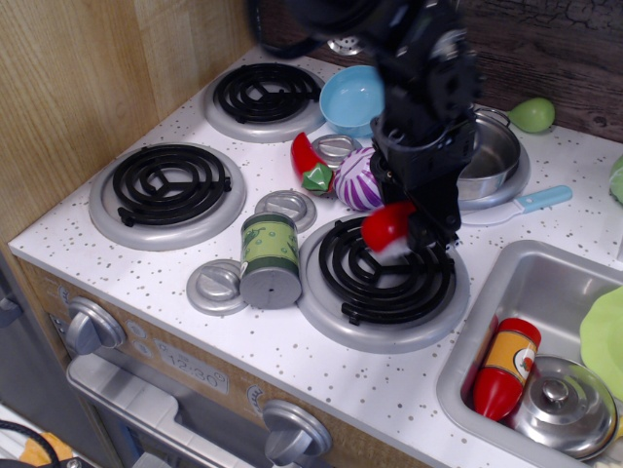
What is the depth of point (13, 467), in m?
0.26
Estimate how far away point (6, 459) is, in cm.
26.5
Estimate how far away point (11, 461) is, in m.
0.27
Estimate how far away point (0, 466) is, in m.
0.26
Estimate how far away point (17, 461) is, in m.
0.27
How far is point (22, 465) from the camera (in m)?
0.26
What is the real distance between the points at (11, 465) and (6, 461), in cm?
0.3
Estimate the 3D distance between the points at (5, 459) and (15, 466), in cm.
0.6
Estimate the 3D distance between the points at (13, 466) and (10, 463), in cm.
0.2
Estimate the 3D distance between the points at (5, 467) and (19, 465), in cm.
0.6
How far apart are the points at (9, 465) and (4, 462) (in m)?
0.003
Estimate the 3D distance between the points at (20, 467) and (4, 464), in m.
0.008
